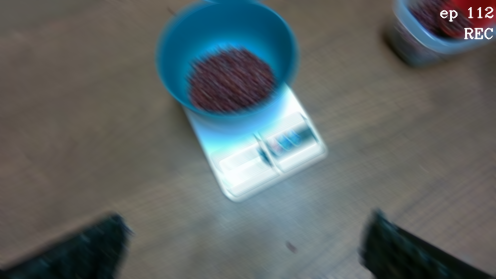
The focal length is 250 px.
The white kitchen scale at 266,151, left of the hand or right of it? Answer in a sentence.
To center on the white kitchen scale at 266,151, the arm must translate right.
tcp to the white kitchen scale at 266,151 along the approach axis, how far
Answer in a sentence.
Looking down the gripper's axis, the fingertips are behind the white kitchen scale at 266,151 by 23.4 cm.
